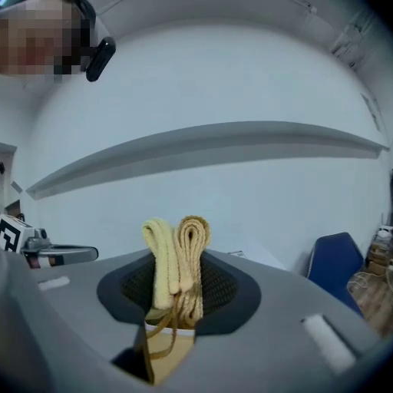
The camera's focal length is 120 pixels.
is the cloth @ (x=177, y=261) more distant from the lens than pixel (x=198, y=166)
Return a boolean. False
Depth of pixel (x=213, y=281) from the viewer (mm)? 75
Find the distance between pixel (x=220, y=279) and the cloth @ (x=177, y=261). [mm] 33
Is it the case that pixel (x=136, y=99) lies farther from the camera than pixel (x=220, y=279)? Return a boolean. True
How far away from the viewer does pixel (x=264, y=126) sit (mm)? 532
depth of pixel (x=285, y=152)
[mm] 619
